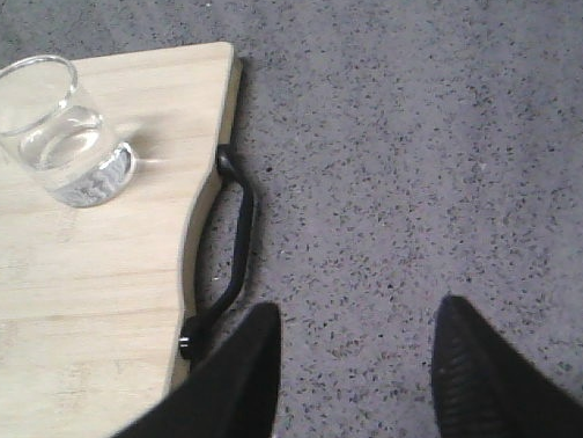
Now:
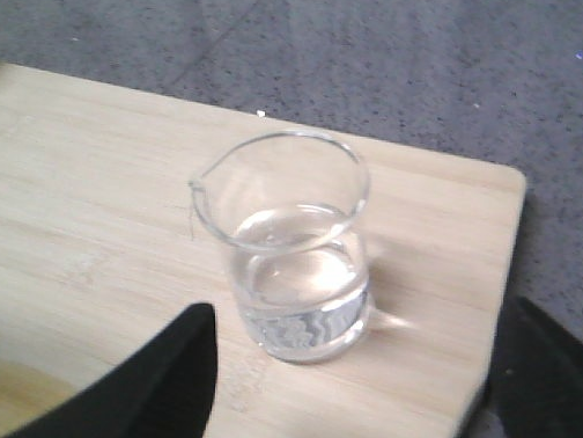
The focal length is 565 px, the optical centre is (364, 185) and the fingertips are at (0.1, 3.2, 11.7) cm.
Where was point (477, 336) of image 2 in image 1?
[204, 151]
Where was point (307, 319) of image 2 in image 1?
[91, 177]
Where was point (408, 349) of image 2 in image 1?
[163, 173]
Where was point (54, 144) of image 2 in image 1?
out of view
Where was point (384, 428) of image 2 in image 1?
[152, 216]
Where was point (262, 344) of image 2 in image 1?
[69, 203]
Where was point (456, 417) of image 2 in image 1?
[194, 196]
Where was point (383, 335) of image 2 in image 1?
[146, 172]
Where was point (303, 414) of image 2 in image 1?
[103, 228]
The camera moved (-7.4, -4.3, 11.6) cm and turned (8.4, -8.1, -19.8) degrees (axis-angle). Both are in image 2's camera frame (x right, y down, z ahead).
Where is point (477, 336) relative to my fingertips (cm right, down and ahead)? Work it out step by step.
In image 1: (204, 151)
Lens distortion: small
With the camera's turn undone = (204, 151) rotated by (-8.4, 8.1, 19.8) degrees = (293, 195)
Disparity in x = 293 - 477 = -184 px
Pixels from centre = 293 - 364 = -71 px
Depth = (focal length * move right - pixels from centre * move ahead) / disparity = (565 * (-7.4) - (-71) * 11.6) / (-184) = (-4181 - (-823.6)) / (-184) = -3357.4 / (-184) = 18.2 cm
Right of the camera = (x - centre x) * depth / focal length = (477 - 364) * 18.2 / 565 = 3.6 cm
Down from the camera = (y - centre y) * depth / focal length = (336 - 185) * 18.2 / 565 = 4.9 cm
From the fingertips = (right, down, depth) - fingertips = (3.6, 4.9, 18.2) - (0.1, 3.2, 11.7) = (3.5, 1.7, 6.5) cm
Between the fingers? no
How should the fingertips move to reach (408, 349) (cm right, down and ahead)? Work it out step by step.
In image 1: (163, 173)
Lens distortion: small
With the camera's turn undone = (163, 173) rotated by (-8.4, 8.1, 19.8) degrees = (249, 202)
Disparity in x = 249 - 408 = -159 px
Pixels from centre = 249 - 364 = -115 px
Depth = (focal length * move right - pixels from centre * move ahead) / disparity = (565 * (-7.4) - (-115) * 11.6) / (-159) = (-4181 - (-1334)) / (-159) = -2847 / (-159) = 17.9 cm
Right of the camera = (x - centre x) * depth / focal length = (408 - 364) * 17.9 / 565 = 1.4 cm
Down from the camera = (y - centre y) * depth / focal length = (349 - 185) * 17.9 / 565 = 5.2 cm
From the fingertips = (right, down, depth) - fingertips = (1.4, 5.2, 17.9) - (0.1, 3.2, 11.7) = (1.3, 2.0, 6.2) cm
Between the fingers? no
